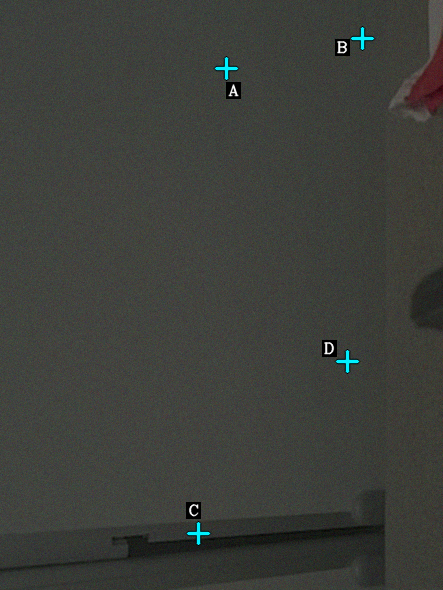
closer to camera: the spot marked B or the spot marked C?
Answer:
the spot marked C
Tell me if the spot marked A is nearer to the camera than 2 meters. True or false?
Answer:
true
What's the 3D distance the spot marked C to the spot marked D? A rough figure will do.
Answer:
0.25 meters
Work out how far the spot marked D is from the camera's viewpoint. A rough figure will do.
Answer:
0.81 meters
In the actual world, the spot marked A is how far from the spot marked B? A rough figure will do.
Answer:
0.17 meters
